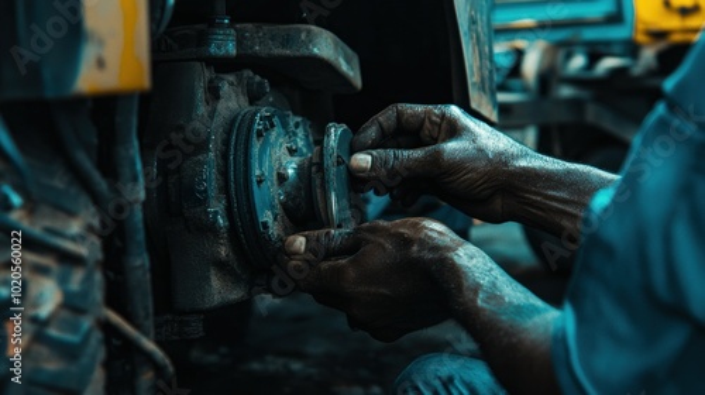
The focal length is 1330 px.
Which of these two is further from the camera: the spot at (505,315), the circular metal hub at pixel (286,181)? -> The circular metal hub at pixel (286,181), by depth.
Which of these two is further from the camera: the spot at (484,274), the spot at (106,134)? -> The spot at (484,274), by depth.
Where along the depth axis is the spot at (437,65), counting from the camera? -> 1.6 meters or so.
Kindly provide the distance between the spot at (484,274) and the spot at (437,65). -> Straight line: 0.5 meters.
Can you measure the circular metal hub at pixel (286,181) to the spot at (106,134)? -> They're about 0.4 meters apart.
